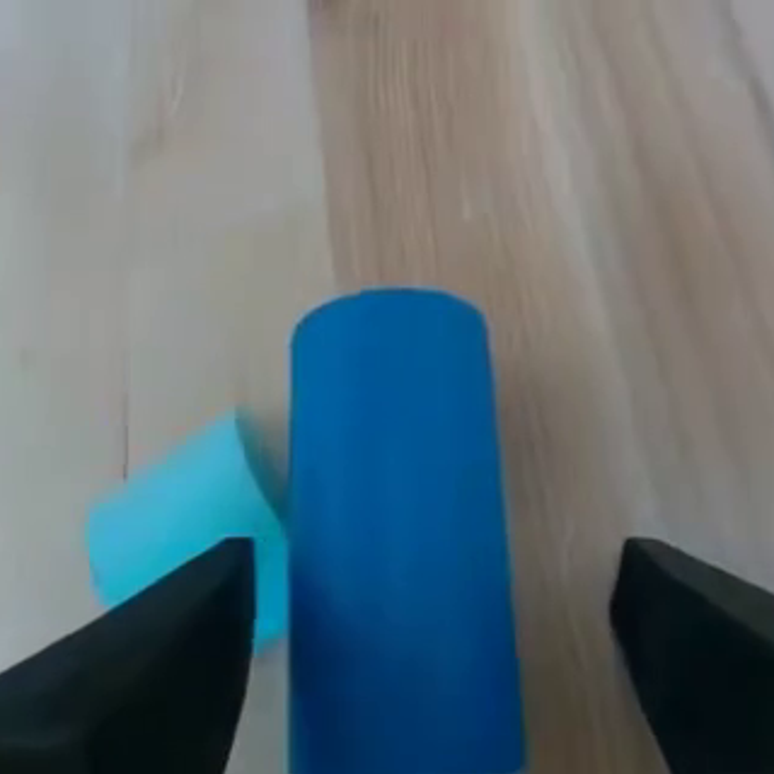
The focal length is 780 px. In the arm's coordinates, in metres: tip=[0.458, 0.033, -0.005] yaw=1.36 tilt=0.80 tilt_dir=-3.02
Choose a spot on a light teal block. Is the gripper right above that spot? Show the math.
Light teal block: at (192, 504)
Spot straight below the gripper: (450, 571)
Gap right in the image ≈ -0.033 m
Gap up in the image ≈ 0.008 m
Image right, in the arm's axes = (cos(yaw), sin(yaw)) = (cos(1.36), sin(1.36)) = (0.209, 0.978)
Image up, in the arm's axes = (-sin(yaw), cos(yaw)) = (-0.978, 0.209)
Move = gap right · image right + gap up · image up = -0.033 · (0.209, 0.978) + 0.008 · (-0.978, 0.209) = (-0.015, -0.031) m
Goal = tip + move = (0.458, 0.033) + (-0.015, -0.031) = (0.443, 0.002) m
Distance to move = √((-0.015)² + (-0.031)²) = 0.034 m
Lined up (within 0.02 m)? 0.034 ≥ 0.02, so no
